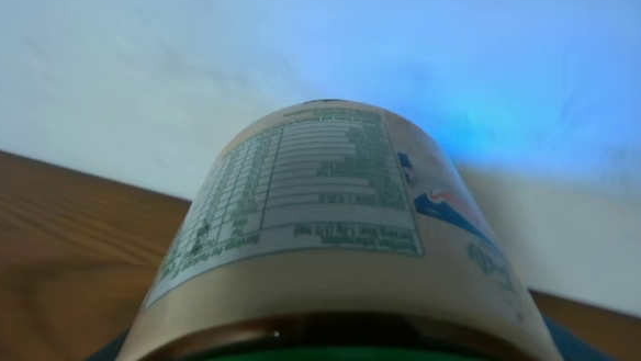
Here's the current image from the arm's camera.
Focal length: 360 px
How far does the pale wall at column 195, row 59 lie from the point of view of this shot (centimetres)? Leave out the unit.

17.9

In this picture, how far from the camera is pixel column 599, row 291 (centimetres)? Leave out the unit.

24.3

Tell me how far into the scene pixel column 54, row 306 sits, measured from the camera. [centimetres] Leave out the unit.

25.2

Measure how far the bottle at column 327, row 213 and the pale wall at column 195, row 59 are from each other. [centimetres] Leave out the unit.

15.2

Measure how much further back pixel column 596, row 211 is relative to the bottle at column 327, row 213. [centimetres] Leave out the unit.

12.5

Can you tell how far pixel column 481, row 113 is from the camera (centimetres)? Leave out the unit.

15.7

